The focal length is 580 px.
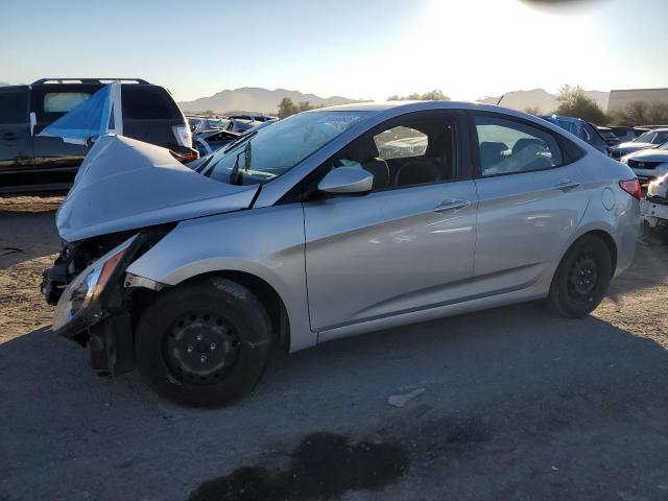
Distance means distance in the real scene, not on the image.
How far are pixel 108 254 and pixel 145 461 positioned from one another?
113 centimetres

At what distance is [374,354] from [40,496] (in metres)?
2.28

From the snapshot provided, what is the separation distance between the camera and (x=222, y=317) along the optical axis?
325 centimetres

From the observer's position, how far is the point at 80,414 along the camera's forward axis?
329 cm

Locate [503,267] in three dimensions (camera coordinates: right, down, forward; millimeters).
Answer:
(1237, 126, 4199)

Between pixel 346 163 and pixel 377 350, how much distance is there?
4.68ft

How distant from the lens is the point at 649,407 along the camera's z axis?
3.47 meters

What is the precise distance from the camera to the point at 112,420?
3.25 metres

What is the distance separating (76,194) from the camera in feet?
12.3

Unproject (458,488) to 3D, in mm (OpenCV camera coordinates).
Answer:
(585, 1118, 2699)

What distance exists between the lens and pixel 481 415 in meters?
3.35

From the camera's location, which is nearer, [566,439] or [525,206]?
[566,439]

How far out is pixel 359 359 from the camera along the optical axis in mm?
4086

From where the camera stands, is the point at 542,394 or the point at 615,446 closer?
the point at 615,446

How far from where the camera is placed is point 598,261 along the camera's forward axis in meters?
4.73

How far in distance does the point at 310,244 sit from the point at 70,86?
24.8 feet

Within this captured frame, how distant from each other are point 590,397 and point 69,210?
344 centimetres

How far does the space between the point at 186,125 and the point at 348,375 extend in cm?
678

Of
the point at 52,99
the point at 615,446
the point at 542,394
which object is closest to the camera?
the point at 615,446

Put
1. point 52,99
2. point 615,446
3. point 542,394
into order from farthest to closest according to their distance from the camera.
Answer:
point 52,99 → point 542,394 → point 615,446

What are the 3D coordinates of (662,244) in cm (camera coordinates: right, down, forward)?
(455, -8, 799)

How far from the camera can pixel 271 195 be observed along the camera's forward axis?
134 inches

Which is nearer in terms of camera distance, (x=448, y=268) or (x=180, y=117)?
(x=448, y=268)
